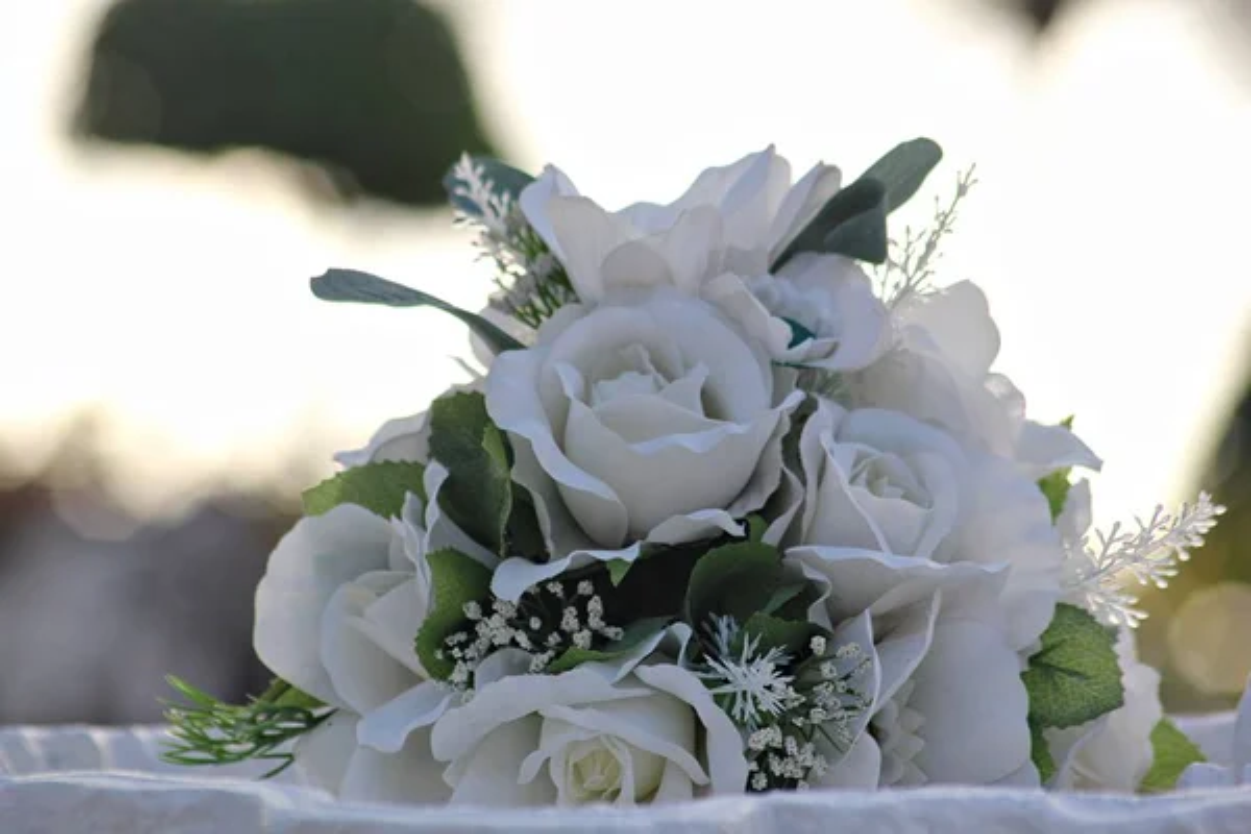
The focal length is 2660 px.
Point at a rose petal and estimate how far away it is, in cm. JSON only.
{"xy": [970, 705], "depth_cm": 66.1}
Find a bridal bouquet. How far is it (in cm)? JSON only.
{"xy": [709, 524], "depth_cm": 65.4}
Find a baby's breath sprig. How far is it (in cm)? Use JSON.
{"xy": [530, 628], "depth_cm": 66.4}
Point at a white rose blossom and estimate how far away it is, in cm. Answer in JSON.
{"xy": [361, 643], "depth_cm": 69.2}
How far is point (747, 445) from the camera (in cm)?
65.7
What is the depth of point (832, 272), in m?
0.715
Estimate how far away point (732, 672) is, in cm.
63.6
